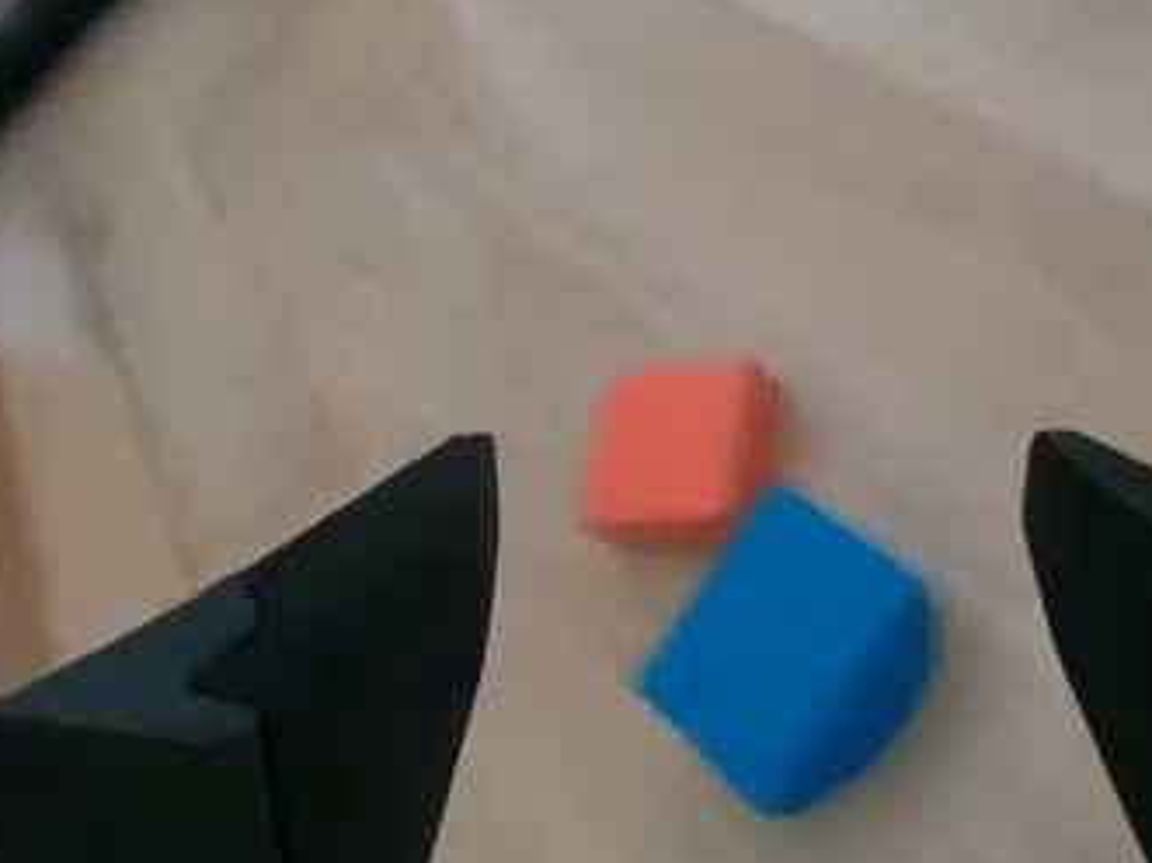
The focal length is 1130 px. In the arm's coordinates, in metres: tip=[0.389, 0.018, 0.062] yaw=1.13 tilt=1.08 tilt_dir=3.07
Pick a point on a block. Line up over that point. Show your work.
Block: at (788, 673)
Where the gripper would land: (1011, 664)
Error right in the image ≈ -0.024 m
Error up in the image ≈ -0.003 m
Image right, in the arm's axes = (cos(yaw), sin(yaw)) = (cos(1.13), sin(1.13)) = (0.427, 0.904)
Image up, in the arm's axes = (-sin(yaw), cos(yaw)) = (-0.904, 0.427)
Move = error right × image right + error up × image up = -0.024 × (0.427, 0.904) + (-0.003) × (-0.904, 0.427) = (-0.008, -0.023) m
Goal = tip + move = (0.389, 0.018) + (-0.008, -0.023) = (0.381, -0.005) m
Distance to move = √((-0.008)² + (-0.023)²) = 0.024 m
Lined up already (within 0.02 m)? 0.024 ≥ 0.02, so no
